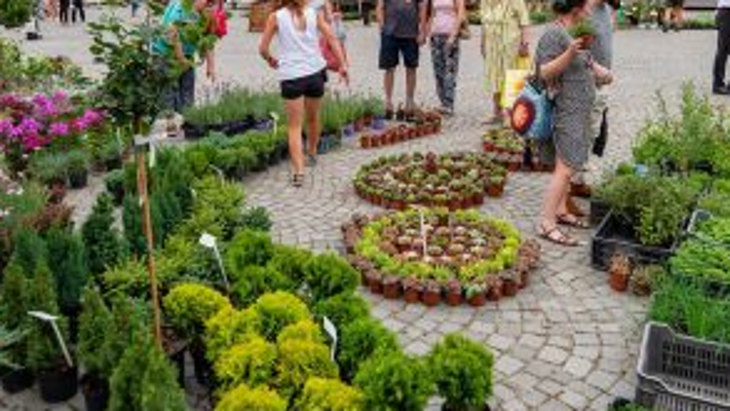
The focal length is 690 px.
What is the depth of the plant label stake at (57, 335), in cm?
321.4
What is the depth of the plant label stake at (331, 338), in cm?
301.4
